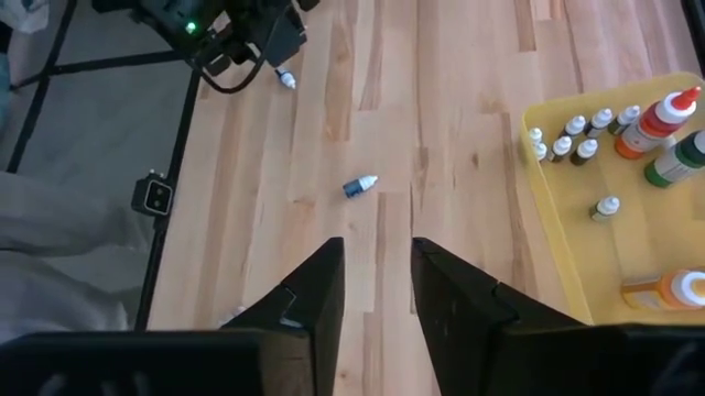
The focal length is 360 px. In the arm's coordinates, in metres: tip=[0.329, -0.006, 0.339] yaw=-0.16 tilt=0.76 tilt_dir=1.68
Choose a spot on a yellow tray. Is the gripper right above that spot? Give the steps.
Yellow tray: pixel (642, 245)
Where the gripper would land: (433, 313)
Offset right in the image: about 0.236 m
Offset up in the image: about 0.069 m
Image right, in the arm's axes = (cos(yaw), sin(yaw)) = (cos(-0.16), sin(-0.16)) = (0.987, -0.159)
Image up, in the arm's axes = (-sin(yaw), cos(yaw)) = (0.159, 0.987)
Move = offset right * image right + offset up * image up = 0.236 * (0.987, -0.159) + 0.069 * (0.159, 0.987) = (0.244, 0.031) m
Goal = tip + move = (0.329, -0.006) + (0.244, 0.031) = (0.573, 0.025) m
Length of the move = sqrt(0.244^2 + 0.031^2) = 0.246 m
Lined up (within 0.02 m)? 0.246 >= 0.02, so no
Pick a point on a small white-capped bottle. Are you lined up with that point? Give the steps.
Small white-capped bottle: pixel (600, 120)
Where the gripper would land: (433, 313)
Offset right in the image: about 0.211 m
Offset up in the image: about 0.210 m
Image right, in the arm's axes = (cos(yaw), sin(yaw)) = (cos(-0.16), sin(-0.16)) = (0.987, -0.159)
Image up, in the arm's axes = (-sin(yaw), cos(yaw)) = (0.159, 0.987)
Move = offset right * image right + offset up * image up = 0.211 * (0.987, -0.159) + 0.210 * (0.159, 0.987) = (0.242, 0.174) m
Goal = tip + move = (0.329, -0.006) + (0.242, 0.174) = (0.571, 0.168) m
Length of the move = sqrt(0.242^2 + 0.174^2) = 0.298 m
Lined up (within 0.02 m)? 0.298 >= 0.02, so no
